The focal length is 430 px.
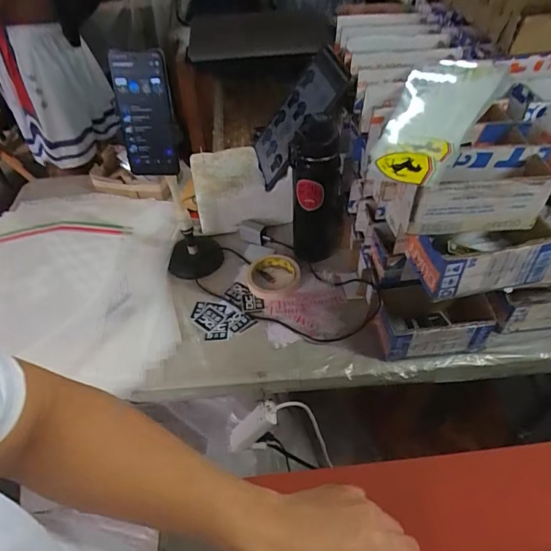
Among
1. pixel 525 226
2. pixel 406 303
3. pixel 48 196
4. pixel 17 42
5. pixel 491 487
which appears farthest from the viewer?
pixel 17 42

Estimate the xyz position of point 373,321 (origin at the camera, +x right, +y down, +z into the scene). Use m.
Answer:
(0.160, 0.075, 0.709)

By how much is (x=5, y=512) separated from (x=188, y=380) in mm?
463

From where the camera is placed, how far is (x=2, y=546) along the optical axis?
0.671ft

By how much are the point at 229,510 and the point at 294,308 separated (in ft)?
1.482

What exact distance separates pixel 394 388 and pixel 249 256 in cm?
65.0

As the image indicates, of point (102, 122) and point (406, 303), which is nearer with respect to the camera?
point (406, 303)

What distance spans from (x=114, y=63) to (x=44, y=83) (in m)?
1.238

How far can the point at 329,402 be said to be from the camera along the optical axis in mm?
1278

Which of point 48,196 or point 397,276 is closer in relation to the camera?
point 397,276

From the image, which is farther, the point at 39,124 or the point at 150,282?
the point at 39,124

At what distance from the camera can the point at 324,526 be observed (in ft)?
1.082

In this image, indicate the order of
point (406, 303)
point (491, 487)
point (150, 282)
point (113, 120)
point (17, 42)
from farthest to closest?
point (113, 120) → point (17, 42) → point (150, 282) → point (406, 303) → point (491, 487)

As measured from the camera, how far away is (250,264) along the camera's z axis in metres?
0.840

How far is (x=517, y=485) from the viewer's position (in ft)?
1.351

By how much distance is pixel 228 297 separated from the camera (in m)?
0.796

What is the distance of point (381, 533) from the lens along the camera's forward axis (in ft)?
1.087

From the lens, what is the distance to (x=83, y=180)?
1.051 meters

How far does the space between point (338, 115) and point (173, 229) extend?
40.9cm

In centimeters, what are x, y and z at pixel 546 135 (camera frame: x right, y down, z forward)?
(36.0, -18.6, 57.4)

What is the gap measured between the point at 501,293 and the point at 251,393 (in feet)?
1.414

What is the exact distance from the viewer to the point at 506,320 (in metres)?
0.678

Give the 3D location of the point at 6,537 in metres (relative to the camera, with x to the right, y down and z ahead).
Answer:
(-0.130, 0.127, 0.209)
